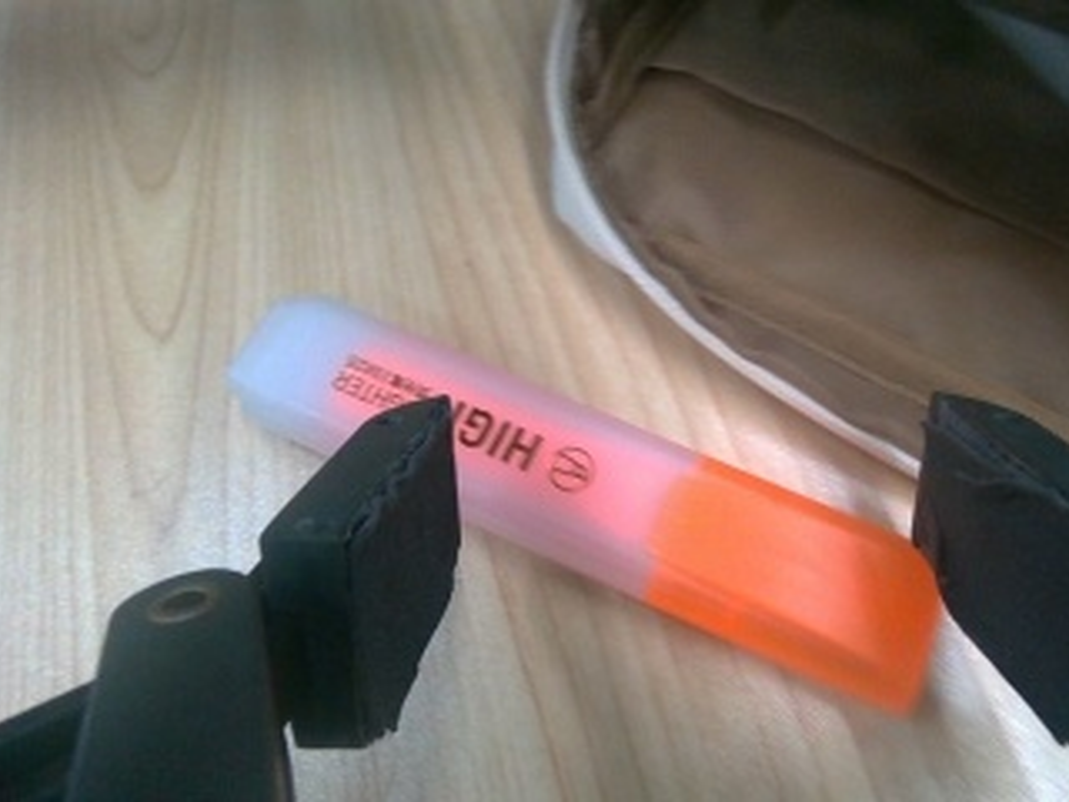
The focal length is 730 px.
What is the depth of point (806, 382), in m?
0.118
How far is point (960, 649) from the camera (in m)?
0.108
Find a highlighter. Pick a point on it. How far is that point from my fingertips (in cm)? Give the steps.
Where the fingertips would meet: pixel (684, 442), depth ≈ 11.2 cm
Highlighter: pixel (783, 576), depth ≈ 10.1 cm
Ahead = object depth - fingertip depth = 10.1 - 11.2 = -1.1 cm
Right of the fingertips ≈ 1.3 cm
Down from the fingertips ≈ 1.8 cm
Distance = √(ahead² + right² + down²) = √((-1.1)² + 1.3² + 1.8²) = 2.5 cm
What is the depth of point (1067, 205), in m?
0.129
